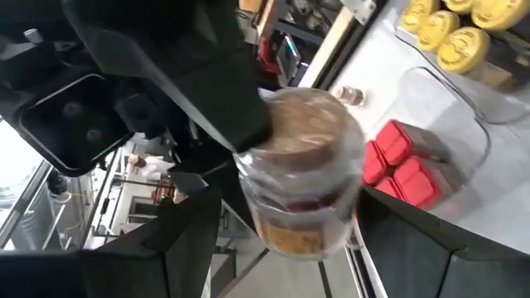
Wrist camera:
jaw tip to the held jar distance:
1.7 in
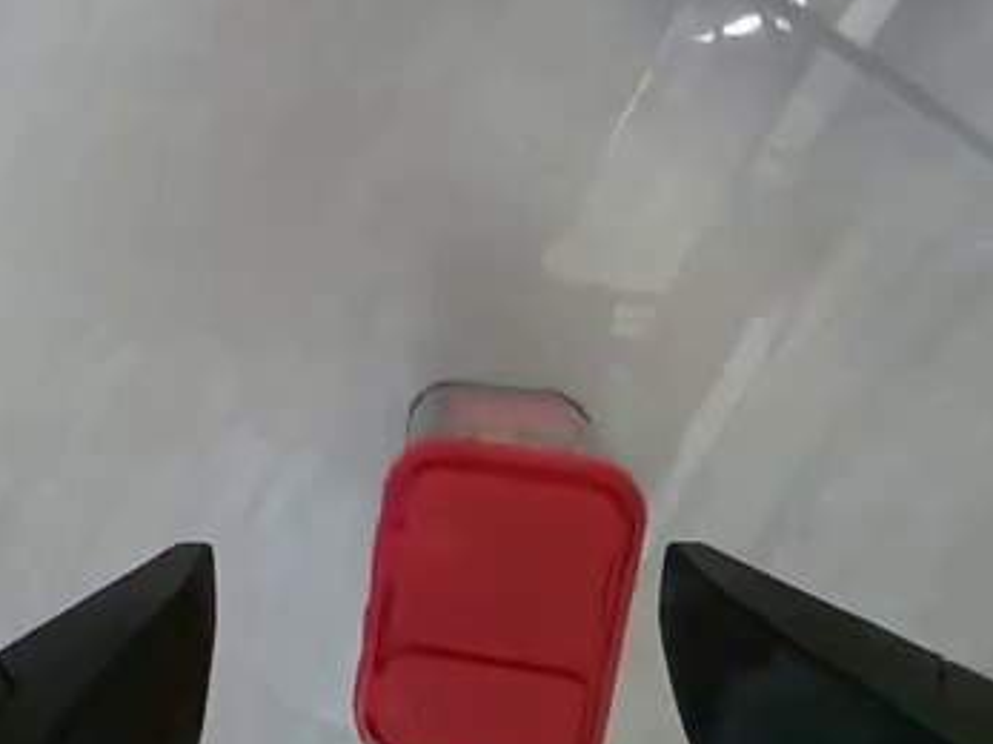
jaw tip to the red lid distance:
2.4 in
